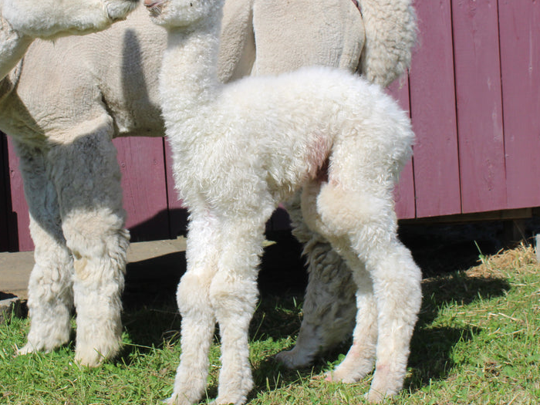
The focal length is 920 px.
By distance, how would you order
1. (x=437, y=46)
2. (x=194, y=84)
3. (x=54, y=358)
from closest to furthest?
1. (x=194, y=84)
2. (x=54, y=358)
3. (x=437, y=46)

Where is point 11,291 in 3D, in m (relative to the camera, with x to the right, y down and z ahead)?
(-1.56, 0.54, 5.48)

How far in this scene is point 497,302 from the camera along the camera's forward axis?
4904 mm

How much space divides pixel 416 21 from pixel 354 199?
1.30 m

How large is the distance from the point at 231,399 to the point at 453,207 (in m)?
2.75

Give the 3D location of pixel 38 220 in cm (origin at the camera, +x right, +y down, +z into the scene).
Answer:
(-103, 8, 405)

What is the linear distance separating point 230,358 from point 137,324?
4.44ft

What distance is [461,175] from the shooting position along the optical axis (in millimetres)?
5695

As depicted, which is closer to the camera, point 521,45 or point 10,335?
point 10,335

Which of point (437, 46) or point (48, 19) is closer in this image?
point (48, 19)

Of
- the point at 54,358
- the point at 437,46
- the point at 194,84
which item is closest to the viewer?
the point at 194,84

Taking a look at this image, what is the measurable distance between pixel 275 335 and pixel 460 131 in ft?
6.47

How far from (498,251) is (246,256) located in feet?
11.0

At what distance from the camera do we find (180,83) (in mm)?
3276

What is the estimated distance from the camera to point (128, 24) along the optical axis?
4016 mm

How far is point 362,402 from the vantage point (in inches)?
136

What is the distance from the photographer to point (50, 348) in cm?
408

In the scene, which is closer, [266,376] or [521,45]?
[266,376]

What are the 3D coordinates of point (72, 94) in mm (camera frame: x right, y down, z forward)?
(-837, -458, 3837)

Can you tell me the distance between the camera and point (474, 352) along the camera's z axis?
160 inches

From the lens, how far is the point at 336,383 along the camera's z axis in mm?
3634

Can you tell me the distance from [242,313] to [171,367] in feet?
2.36

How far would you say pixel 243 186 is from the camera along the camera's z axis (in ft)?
10.8
